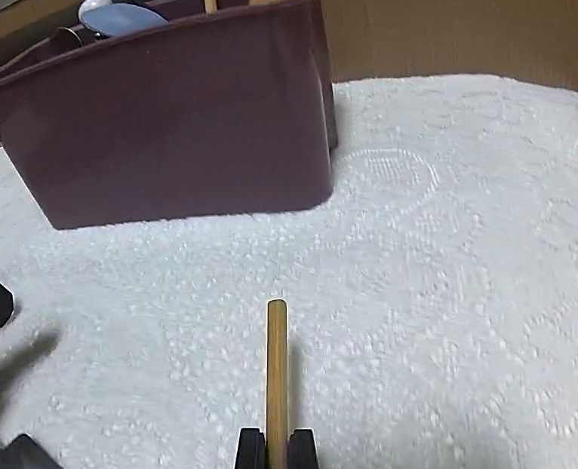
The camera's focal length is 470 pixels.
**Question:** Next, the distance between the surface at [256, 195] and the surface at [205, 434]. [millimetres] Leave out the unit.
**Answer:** 119

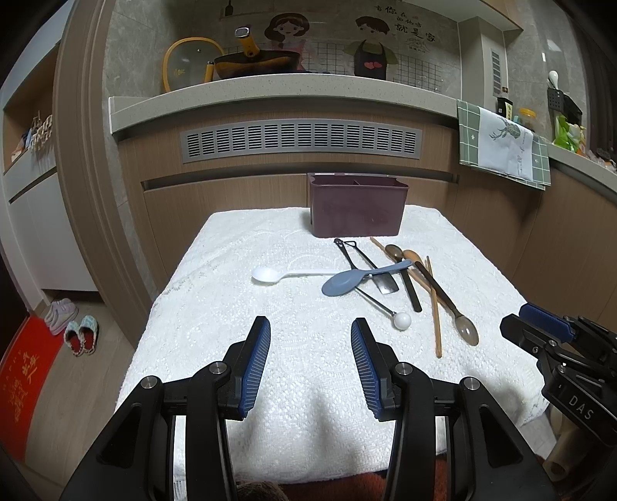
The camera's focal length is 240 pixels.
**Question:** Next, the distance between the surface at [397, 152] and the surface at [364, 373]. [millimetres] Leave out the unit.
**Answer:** 556

